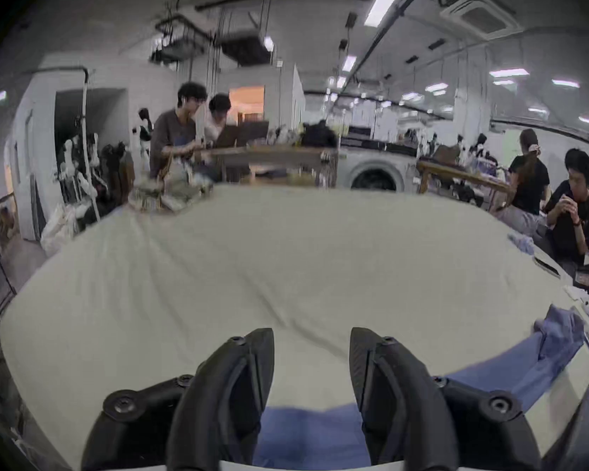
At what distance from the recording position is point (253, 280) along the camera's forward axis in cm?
34.4

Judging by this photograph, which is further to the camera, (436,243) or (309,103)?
(309,103)

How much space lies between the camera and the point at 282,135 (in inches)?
51.87

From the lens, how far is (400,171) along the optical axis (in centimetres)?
124.9

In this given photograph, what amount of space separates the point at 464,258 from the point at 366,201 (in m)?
0.464

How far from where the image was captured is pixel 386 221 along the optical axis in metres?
0.603

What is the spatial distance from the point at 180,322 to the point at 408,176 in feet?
4.981

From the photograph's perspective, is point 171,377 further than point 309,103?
No

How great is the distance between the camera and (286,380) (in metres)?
0.188

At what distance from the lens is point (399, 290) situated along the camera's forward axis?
0.318 m

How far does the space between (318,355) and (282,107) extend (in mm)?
6325

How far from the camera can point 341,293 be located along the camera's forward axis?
317mm

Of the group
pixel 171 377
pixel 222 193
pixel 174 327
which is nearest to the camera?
pixel 171 377

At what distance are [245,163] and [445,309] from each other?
1498 mm

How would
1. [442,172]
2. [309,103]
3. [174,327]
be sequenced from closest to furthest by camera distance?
[174,327]
[442,172]
[309,103]

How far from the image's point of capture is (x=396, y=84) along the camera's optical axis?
5.709 meters

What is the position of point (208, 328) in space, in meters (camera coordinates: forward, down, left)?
(0.247, 0.129, 0.122)

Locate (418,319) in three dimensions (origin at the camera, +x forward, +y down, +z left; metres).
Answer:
(0.257, 0.131, -0.193)

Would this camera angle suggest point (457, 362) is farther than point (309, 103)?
No

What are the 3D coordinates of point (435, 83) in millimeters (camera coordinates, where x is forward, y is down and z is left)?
(4641, -5577, -4926)

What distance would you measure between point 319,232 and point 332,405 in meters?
0.404

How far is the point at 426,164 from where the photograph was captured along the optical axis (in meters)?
1.177

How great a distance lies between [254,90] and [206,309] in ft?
21.167
